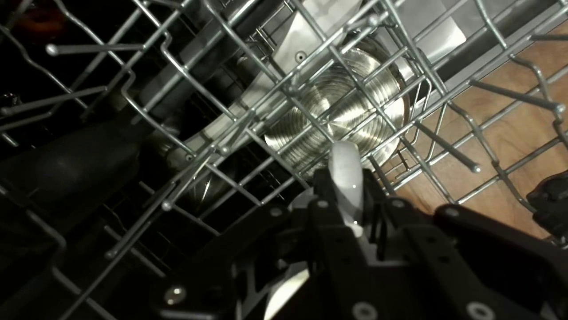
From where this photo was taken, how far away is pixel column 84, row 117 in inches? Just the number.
10.0
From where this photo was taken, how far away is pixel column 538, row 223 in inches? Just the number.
9.2
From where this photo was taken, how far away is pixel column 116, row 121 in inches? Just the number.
9.2
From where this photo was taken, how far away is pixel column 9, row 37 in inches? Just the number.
9.4
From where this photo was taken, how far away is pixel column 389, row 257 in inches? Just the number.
5.1
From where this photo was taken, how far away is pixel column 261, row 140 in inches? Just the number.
9.5
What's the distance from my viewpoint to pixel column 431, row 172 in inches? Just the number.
9.5
